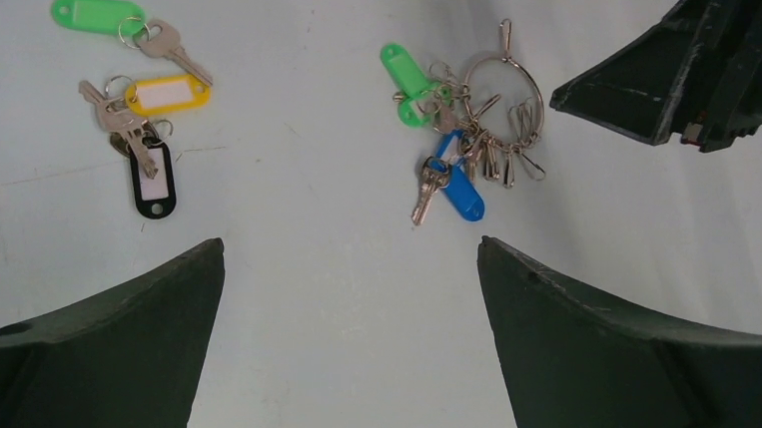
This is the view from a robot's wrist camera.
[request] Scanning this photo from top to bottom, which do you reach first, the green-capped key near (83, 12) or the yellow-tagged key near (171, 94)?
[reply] The green-capped key
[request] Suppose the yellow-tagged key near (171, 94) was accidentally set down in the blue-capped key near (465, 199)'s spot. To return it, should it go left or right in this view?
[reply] Left
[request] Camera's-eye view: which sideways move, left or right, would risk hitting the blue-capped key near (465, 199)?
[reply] Right
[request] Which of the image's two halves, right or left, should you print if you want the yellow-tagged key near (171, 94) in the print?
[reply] Left
